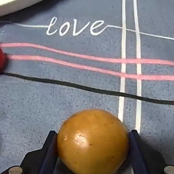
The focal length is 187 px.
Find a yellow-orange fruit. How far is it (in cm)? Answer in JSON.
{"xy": [93, 143], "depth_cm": 9.8}
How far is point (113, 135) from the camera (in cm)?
10.2
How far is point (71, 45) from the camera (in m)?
0.173
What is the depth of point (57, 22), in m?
0.194
